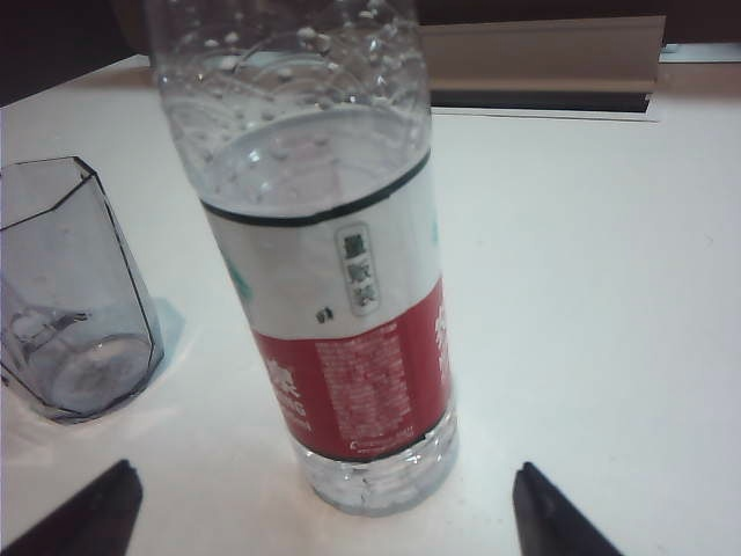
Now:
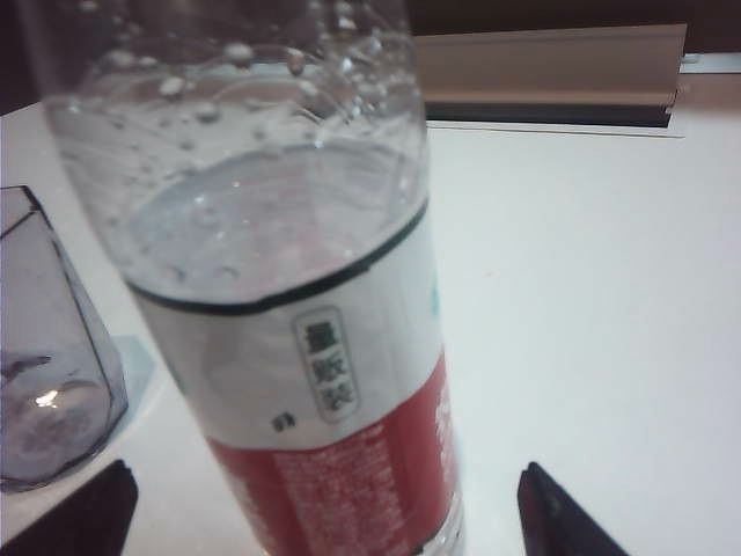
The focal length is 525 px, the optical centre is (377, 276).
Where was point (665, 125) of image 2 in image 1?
[643, 110]
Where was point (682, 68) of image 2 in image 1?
[661, 58]
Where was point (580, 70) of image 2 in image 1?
[568, 59]
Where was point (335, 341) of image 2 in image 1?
[364, 250]
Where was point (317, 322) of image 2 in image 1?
[352, 234]
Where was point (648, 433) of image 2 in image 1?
[614, 365]
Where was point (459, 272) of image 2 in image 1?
[454, 241]
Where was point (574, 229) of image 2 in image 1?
[558, 203]
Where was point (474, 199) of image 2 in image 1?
[468, 178]
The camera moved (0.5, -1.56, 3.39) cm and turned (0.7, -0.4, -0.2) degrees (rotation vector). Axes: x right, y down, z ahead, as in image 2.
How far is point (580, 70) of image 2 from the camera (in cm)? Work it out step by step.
Match in image 1: (568, 59)
Lens distortion: small
Without the rotation = (568, 59) rotated by (-0.7, 0.4, 0.2) degrees = (572, 67)
Shift in x = 572 - 580 = -8 px, too small to triangulate
Depth by eye ≈ 49.3 cm
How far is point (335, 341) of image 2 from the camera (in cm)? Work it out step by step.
Match in image 1: (364, 250)
Lens distortion: small
Without the rotation = (364, 250) rotated by (-0.7, 0.4, 0.2) degrees = (368, 256)
Shift in y = 256 - 341 = -85 px
Pixels from centre = 256 - 276 = -20 px
Depth = (focal length * move down - pixels from centre * move ahead) / shift = (525 * (-1.56) - (-20) * 3.39) / (-85) = (-819 - (-67.8)) / (-85) = -751.2 / (-85) = 8.8 cm
